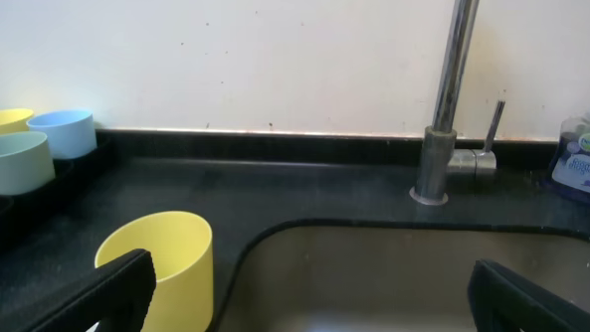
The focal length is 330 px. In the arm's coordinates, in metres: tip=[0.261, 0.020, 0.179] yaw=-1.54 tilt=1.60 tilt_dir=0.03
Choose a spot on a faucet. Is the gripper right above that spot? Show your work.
Faucet: at (451, 96)
Going straight down, the gripper lands: below the image
Gap right in the image ≈ 0.146 m
Gap up in the image ≈ 0.285 m
Image right, in the arm's axes = (cos(yaw), sin(yaw)) = (cos(-1.54), sin(-1.54)) = (0.031, -1.000)
Image up, in the arm's axes = (-sin(yaw), cos(yaw)) = (1.000, 0.031)
Move = gap right * image right + gap up * image up = 0.146 * (0.031, -1.000) + 0.285 * (1.000, 0.031) = (0.290, -0.137) m
New position = tip + move = (0.261, 0.020) + (0.290, -0.137) = (0.551, -0.117) m
Distance to move = sqrt(0.290^2 + (-0.137)^2) = 0.321 m
Lined up (within 0.02 m)? 0.321 >= 0.02, so no
